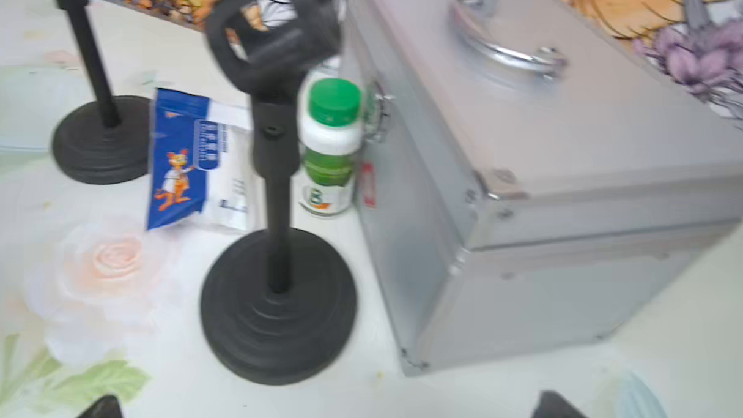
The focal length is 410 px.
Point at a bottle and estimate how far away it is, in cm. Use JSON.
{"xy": [331, 125], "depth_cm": 30.6}
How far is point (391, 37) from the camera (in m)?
0.262
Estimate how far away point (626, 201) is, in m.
0.186
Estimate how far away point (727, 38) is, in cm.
38.3
